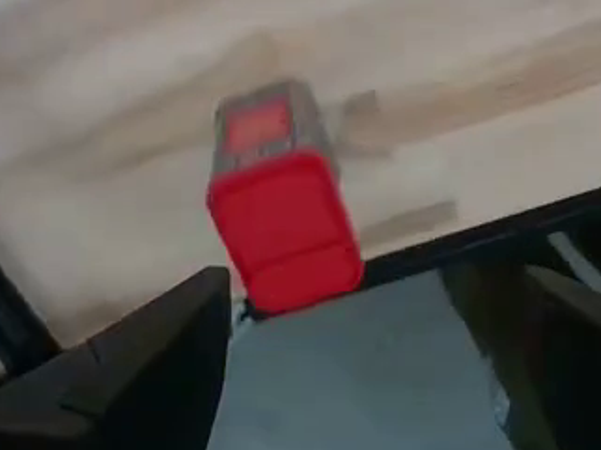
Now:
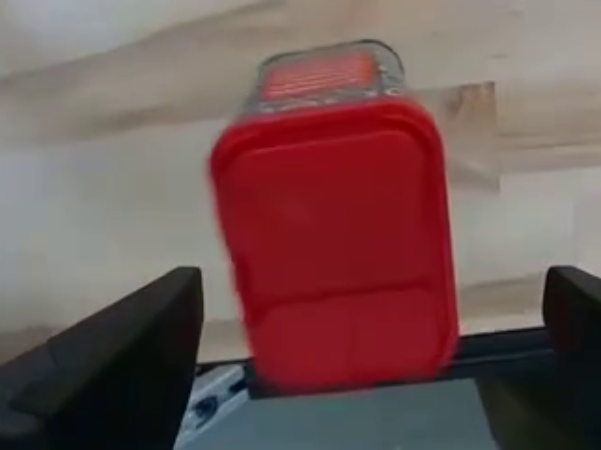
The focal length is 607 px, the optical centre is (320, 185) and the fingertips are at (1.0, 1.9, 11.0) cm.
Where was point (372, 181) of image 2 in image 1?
[297, 196]
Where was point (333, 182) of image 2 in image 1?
[276, 201]
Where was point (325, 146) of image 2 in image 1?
[268, 183]
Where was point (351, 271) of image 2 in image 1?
[296, 244]
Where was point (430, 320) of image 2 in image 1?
[346, 260]
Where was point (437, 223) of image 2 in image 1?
[338, 212]
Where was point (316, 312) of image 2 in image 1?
[281, 269]
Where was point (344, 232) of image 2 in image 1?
[288, 225]
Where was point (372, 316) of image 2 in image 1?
[313, 264]
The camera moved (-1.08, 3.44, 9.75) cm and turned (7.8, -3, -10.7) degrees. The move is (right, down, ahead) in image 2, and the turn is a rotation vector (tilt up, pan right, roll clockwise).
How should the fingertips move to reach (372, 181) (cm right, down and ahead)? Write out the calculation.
Same point in image 1: (297, 196)
Lens distortion: small
Corrected for the turn = (297, 196) rotated by (-7.8, 3, 10.7) degrees = (319, 277)
Shift in y = 277 - 181 = 96 px
Pixels from centre = 277 - 185 = 92 px
Depth = (focal length × move down - pixels from centre × move ahead) / shift = (607 × 3.44 - 92 × 9.75) / 96 = (2088.08 - 897) / 96 = 1191.08 / 96 = 12.4 cm
Right of the camera = (x - centre x) × depth / focal length = (372 - 320) × 12.4 / 607 = 1.1 cm
Down from the camera = (y - centre y) × depth / focal length = (181 - 185) × 12.4 / 607 = -0.1 cm
Offset = (right, down, depth) - fingertips = (1.1, -0.1, 12.4) - (1.0, 1.9, 11.0) = (0.1, -2.0, 1.4) cm
If I closed now, would that point be between the fingertips? no
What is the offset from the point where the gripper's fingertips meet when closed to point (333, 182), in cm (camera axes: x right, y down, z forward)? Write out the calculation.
Same point in image 1: (276, 201)
Lens distortion: small
Corrected for the turn = (276, 201) rotated by (-7.8, 3, 10.7) degrees = (297, 278)
Shift in y = 278 - 182 = 96 px
Pixels from centre = 278 - 185 = 93 px
Depth = (focal length × move down - pixels from centre × move ahead) / shift = (607 × 3.44 - 93 × 9.75) / 96 = (2088.08 - 906.75) / 96 = 1181.33 / 96 = 12.3 cm
Right of the camera = (x - centre x) × depth / focal length = (333 - 320) × 12.3 / 607 = 0.3 cm
Down from the camera = (y - centre y) × depth / focal length = (182 - 185) × 12.3 / 607 = -0.1 cm
Offset = (right, down, depth) - fingertips = (0.3, -0.1, 12.3) - (1.0, 1.9, 11.0) = (-0.7, -2.0, 1.3) cm
If I closed now, would that point be between the fingertips? no
